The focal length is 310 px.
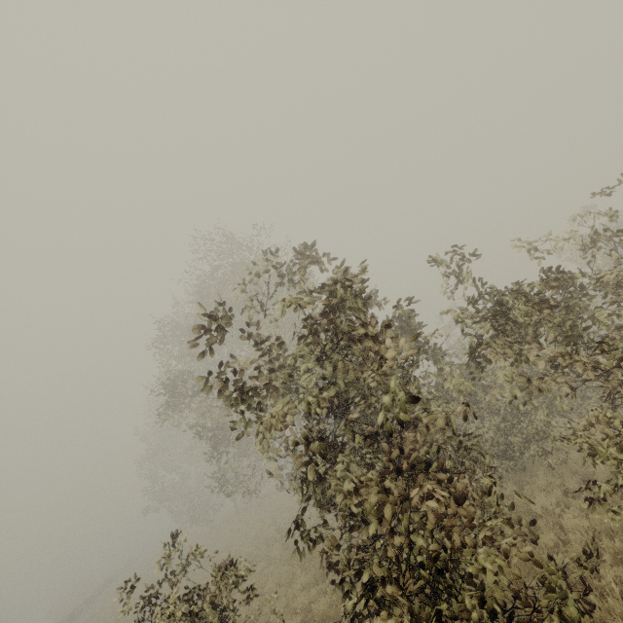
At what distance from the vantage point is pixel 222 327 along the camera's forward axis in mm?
4324

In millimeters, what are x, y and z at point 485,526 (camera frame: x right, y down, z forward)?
(2299, 2840, 4121)

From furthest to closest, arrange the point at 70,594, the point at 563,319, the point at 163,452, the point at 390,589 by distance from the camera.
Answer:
the point at 70,594
the point at 163,452
the point at 563,319
the point at 390,589

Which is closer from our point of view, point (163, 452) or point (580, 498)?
point (580, 498)

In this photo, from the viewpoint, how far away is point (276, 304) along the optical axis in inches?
156

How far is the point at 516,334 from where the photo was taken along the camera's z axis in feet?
17.3

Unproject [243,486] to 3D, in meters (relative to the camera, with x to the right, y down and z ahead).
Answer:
(-3.47, 8.97, 15.99)

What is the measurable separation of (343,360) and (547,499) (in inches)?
292

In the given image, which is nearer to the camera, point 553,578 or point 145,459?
point 553,578

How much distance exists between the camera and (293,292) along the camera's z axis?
18.7 metres

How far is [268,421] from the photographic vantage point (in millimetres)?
4172

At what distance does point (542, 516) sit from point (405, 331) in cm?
582

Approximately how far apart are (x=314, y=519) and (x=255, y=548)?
3.88m

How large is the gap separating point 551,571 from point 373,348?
3088 mm

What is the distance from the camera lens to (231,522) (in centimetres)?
3028

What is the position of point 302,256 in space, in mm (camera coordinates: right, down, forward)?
(-194, -1151, 6520)

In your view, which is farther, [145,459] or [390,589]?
[145,459]

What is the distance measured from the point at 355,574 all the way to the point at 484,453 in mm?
3010

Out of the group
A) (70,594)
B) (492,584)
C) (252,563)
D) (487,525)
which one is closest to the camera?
(492,584)

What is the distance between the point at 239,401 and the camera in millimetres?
4285

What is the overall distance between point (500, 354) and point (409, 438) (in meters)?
2.04

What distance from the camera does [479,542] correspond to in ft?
13.3
